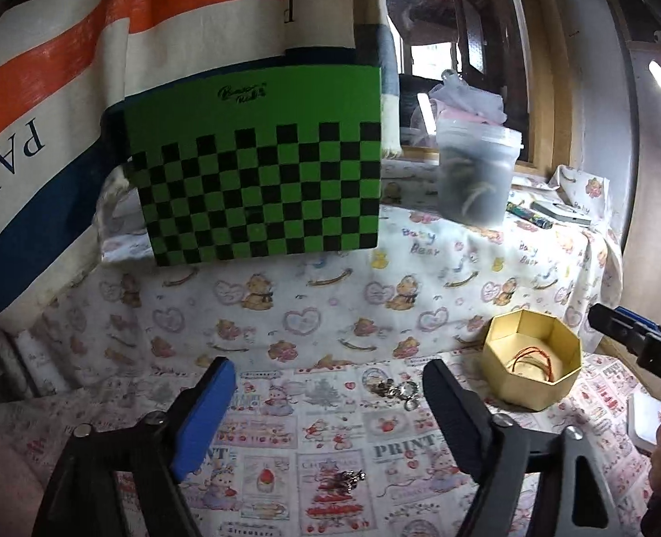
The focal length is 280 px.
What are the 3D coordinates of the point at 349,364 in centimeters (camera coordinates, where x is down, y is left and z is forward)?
(10.3, -2.1, 29.2)

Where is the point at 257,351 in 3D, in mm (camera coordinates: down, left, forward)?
(82, 73, 267)

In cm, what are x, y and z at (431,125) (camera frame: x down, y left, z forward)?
(-22.3, -15.5, 37.6)

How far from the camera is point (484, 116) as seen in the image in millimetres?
368

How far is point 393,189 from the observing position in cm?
32.1

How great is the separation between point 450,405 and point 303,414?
0.183 meters

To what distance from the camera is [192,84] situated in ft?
0.443

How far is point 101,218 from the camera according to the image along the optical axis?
0.170 m

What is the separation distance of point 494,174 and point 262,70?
0.220 meters

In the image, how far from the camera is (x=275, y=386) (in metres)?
0.259

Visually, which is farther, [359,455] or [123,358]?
[123,358]

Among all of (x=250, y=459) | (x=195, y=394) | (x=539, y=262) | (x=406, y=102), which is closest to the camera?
(x=195, y=394)

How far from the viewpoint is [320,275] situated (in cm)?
23.8

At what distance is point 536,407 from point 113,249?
463 millimetres

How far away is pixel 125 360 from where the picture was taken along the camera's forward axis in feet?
0.841

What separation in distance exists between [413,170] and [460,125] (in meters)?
0.105

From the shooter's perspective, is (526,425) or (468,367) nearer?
(526,425)

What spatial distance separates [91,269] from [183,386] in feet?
0.517

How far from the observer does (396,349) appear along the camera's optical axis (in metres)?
0.288

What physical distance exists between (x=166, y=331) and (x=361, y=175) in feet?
0.763

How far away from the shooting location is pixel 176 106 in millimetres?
140

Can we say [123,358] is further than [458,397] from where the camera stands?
Yes

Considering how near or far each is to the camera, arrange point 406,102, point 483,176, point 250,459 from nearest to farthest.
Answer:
point 250,459, point 483,176, point 406,102
